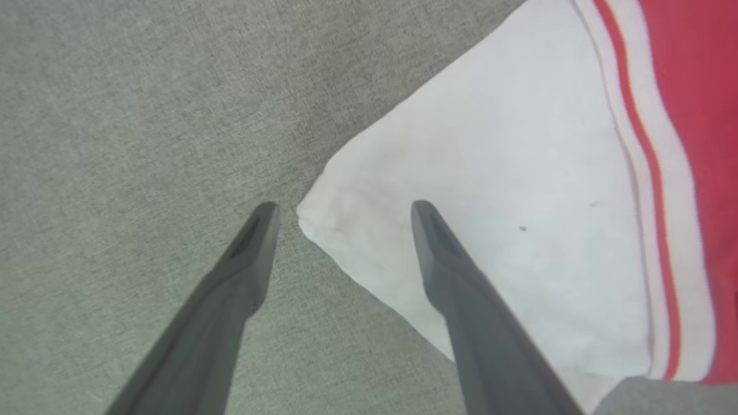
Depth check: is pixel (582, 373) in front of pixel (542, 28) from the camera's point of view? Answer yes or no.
No.
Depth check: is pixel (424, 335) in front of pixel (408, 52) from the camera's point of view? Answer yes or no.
No.
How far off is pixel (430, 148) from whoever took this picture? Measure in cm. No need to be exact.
Pixel (430, 148) has a depth from the camera of 12 cm.
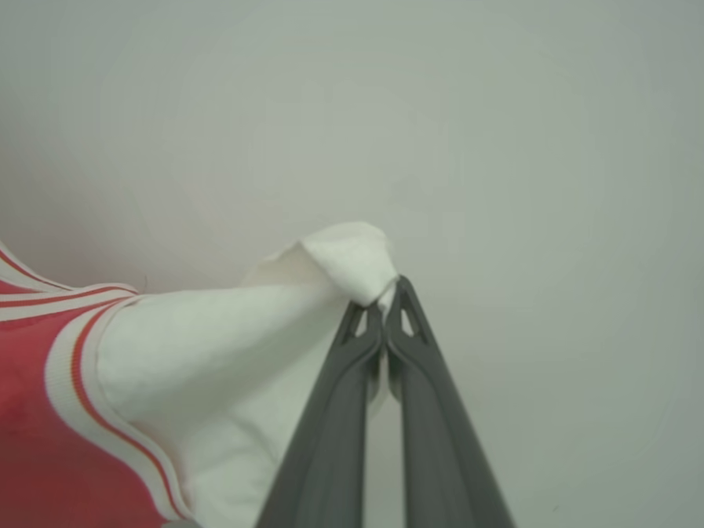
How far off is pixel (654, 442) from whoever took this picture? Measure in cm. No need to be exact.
Pixel (654, 442) has a depth from the camera of 33 cm.
